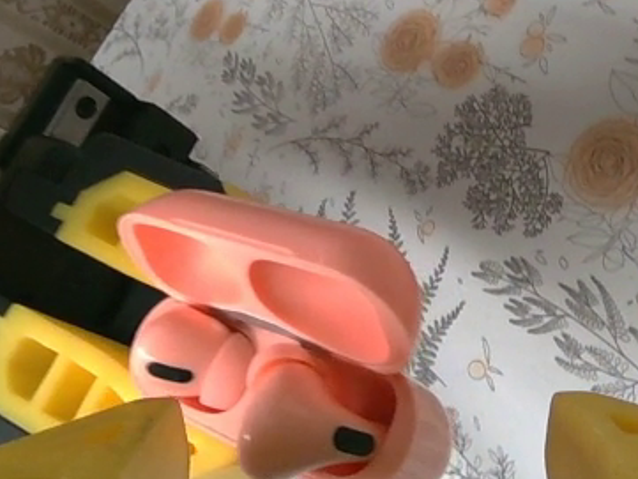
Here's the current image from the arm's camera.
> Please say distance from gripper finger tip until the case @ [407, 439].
12 mm
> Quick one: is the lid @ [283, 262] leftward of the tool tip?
yes
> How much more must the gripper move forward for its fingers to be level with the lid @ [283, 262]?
16 mm
